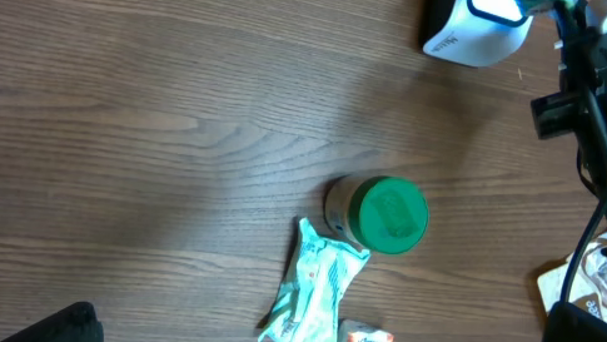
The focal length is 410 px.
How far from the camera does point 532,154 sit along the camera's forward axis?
487 millimetres

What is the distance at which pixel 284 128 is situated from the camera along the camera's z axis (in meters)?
0.400

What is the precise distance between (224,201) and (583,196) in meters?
0.447

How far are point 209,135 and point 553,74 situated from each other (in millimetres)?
417

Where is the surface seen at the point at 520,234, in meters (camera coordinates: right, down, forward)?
(0.258, 0.076, 0.483)

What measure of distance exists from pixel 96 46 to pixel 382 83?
274 mm

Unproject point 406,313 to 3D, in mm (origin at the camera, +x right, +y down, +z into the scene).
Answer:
(112, 156, 440)

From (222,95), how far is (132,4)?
11.0cm

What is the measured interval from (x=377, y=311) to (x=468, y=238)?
135 millimetres

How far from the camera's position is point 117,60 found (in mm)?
356

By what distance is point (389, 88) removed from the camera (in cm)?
43.3

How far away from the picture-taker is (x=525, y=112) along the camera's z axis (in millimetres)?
484

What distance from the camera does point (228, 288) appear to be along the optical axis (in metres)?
0.384

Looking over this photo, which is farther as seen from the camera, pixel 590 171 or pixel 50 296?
pixel 50 296

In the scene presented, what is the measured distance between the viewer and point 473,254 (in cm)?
46.4

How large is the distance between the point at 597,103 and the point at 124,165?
1.222 ft

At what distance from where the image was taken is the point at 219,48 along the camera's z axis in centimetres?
38.2

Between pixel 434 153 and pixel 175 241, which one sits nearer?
pixel 175 241

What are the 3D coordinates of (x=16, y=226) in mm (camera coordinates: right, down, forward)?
(-240, 46, 334)

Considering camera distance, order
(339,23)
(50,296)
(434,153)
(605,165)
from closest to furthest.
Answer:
(605,165)
(50,296)
(339,23)
(434,153)

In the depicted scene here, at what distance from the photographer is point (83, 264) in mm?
348

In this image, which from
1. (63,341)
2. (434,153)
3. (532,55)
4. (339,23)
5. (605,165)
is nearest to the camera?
(63,341)
